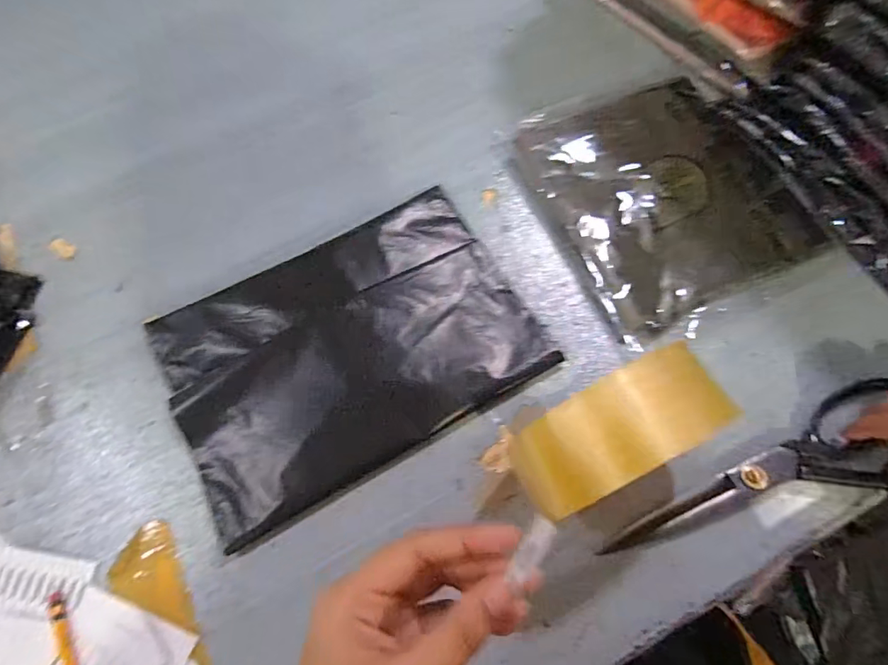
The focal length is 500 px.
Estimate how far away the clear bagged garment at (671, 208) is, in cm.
42.7
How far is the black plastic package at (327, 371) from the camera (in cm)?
38.2
